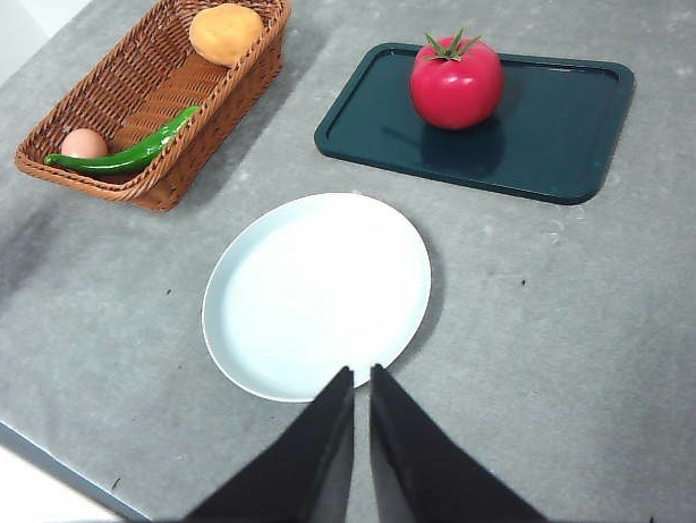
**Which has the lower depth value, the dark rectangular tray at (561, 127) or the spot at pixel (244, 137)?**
The dark rectangular tray at (561, 127).

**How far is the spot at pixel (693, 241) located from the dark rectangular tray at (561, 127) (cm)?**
About 14 centimeters.

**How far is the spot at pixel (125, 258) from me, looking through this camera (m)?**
About 0.49 meters.

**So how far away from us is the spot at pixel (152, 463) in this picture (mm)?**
About 373 millimeters.

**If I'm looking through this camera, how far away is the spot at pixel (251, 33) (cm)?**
About 55 centimeters.

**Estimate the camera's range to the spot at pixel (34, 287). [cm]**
About 50 centimeters.

